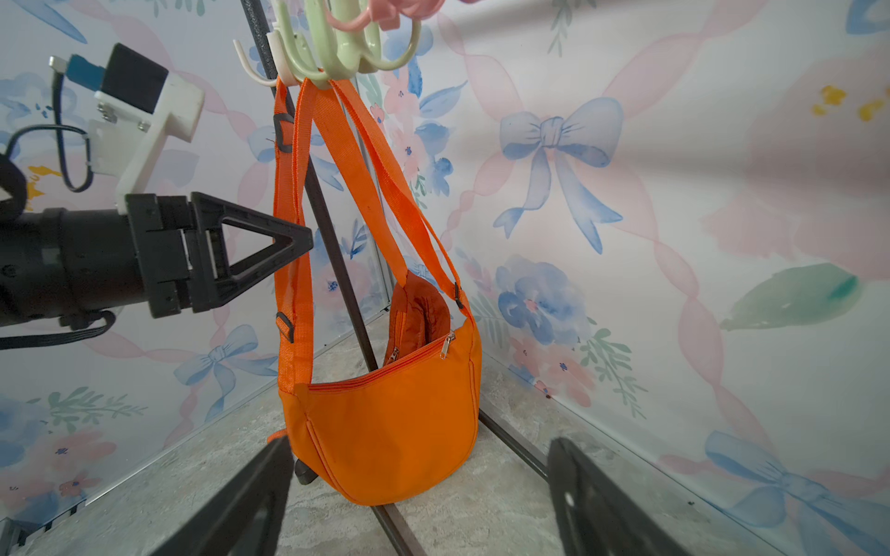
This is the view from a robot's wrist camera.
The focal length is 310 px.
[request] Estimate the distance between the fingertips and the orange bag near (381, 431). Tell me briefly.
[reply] 34.1 centimeters away.
